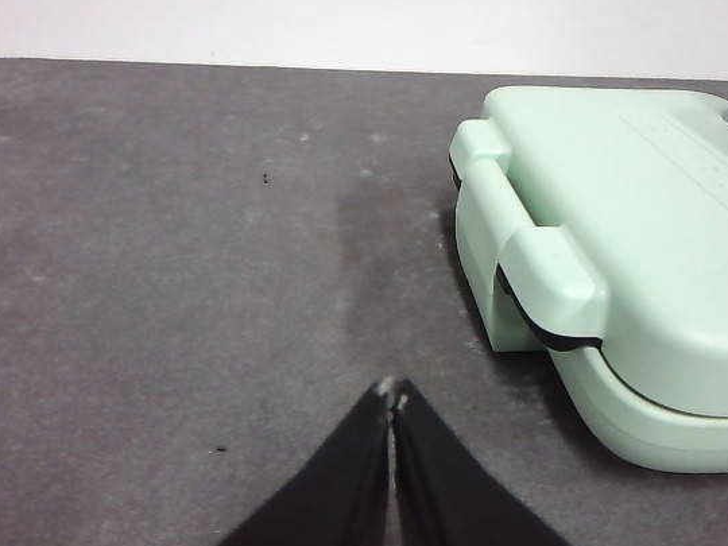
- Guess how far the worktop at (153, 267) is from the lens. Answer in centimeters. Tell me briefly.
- Roughly 36cm from the viewpoint.
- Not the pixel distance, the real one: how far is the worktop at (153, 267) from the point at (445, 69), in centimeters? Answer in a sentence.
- That's roughly 46cm.
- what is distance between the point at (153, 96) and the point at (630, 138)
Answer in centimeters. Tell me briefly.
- About 44cm apart.
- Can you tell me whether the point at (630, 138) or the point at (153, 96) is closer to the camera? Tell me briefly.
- The point at (630, 138), it seems.
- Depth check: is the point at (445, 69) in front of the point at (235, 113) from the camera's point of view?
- nope
